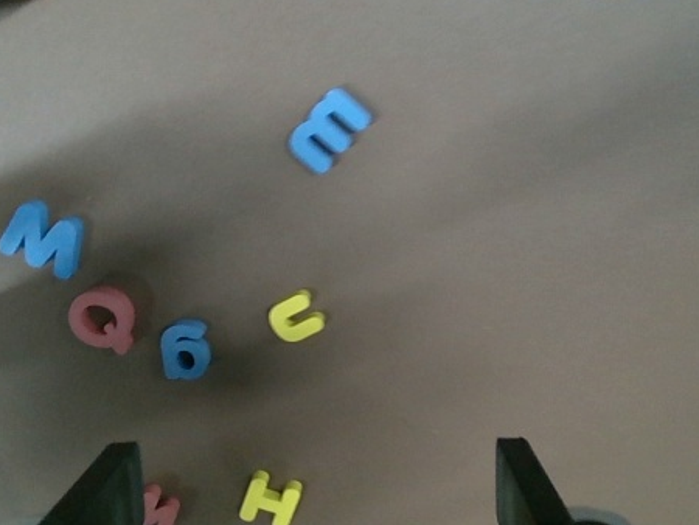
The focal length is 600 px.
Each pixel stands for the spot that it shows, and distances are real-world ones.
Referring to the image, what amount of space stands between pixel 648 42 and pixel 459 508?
0.910 feet

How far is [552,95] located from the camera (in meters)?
0.277

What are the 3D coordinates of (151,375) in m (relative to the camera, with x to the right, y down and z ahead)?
(-0.110, 0.062, 0.338)

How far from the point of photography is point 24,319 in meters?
0.328

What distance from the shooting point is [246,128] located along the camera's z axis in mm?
287

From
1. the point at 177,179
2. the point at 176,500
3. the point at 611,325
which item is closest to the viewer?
the point at 177,179

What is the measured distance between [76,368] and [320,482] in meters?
0.154

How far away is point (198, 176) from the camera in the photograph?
296 millimetres

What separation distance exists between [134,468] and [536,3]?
0.800ft

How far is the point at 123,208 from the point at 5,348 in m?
0.110

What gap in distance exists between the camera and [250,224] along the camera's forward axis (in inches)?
11.99

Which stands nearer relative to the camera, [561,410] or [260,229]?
[260,229]

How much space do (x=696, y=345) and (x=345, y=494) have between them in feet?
0.709

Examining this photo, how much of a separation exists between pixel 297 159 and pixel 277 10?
0.227 feet

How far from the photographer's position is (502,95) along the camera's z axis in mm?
278

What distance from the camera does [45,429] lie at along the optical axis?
35.3 centimetres

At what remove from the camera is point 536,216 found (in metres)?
0.298

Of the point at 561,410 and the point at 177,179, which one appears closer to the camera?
the point at 177,179

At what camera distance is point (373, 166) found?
0.292 m

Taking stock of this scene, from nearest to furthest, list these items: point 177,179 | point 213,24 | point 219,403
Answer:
point 213,24
point 177,179
point 219,403

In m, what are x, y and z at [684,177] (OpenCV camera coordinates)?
(0.165, -0.042, 0.289)

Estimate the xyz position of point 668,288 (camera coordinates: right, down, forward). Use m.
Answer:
(0.167, 0.013, 0.310)
